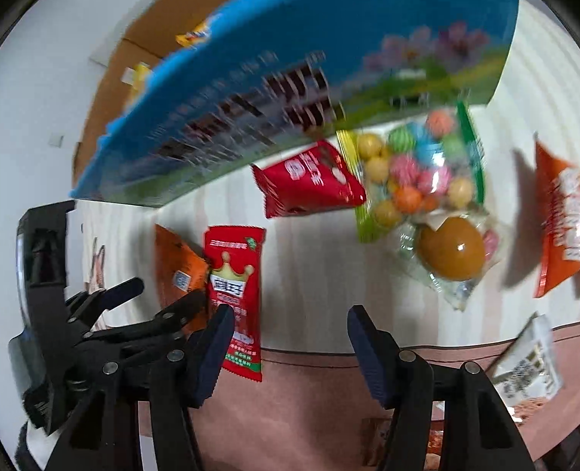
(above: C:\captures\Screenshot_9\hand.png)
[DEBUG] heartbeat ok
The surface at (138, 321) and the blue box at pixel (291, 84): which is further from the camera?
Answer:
I'd go with the surface at (138, 321).
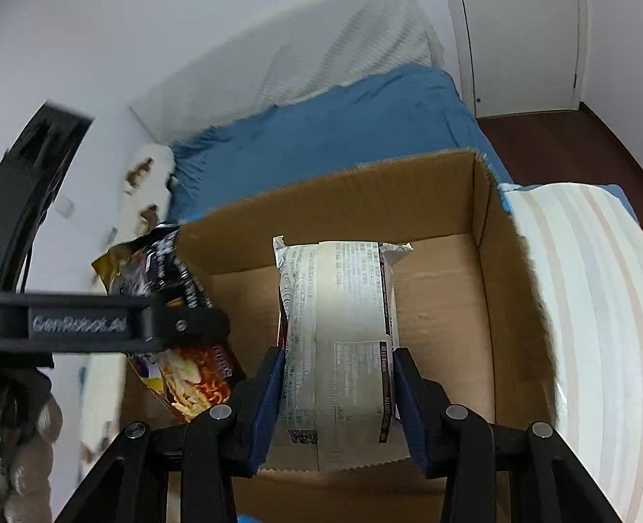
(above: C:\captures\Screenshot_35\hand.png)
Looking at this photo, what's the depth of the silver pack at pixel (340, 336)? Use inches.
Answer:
Roughly 4.6 in from the viewpoint.
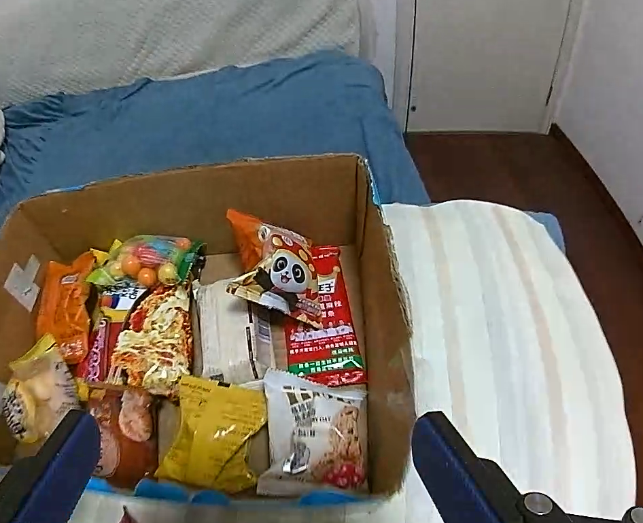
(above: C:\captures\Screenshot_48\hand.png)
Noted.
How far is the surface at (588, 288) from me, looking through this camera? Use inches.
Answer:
54.7 in.
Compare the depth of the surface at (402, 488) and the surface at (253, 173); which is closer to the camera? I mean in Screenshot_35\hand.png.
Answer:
Should be the surface at (402, 488).
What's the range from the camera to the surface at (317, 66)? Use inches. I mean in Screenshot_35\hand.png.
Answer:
47.1 in from the camera.
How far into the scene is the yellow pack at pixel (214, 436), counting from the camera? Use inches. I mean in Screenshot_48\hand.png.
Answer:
The depth is 10.5 in.
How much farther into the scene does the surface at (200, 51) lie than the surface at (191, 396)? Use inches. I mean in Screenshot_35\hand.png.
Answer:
37.6 in more distance.
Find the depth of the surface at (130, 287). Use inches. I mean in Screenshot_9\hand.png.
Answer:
Roughly 7.3 in.
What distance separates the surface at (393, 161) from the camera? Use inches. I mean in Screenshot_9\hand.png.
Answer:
I'd say 5.1 in.
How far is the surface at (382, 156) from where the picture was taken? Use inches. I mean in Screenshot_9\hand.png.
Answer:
Around 5.4 in.
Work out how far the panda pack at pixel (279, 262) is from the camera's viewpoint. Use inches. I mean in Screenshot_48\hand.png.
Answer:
It's about 12.3 in away.
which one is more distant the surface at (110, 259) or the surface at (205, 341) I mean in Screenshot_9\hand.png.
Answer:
Probably the surface at (110, 259).
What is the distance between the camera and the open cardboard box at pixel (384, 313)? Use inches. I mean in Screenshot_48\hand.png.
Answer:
Close to 11.4 in.
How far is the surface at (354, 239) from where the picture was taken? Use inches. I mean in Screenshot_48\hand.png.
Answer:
Approximately 15.8 in.
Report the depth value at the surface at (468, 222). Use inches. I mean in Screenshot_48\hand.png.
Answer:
It's roughly 16.5 in from the lens.
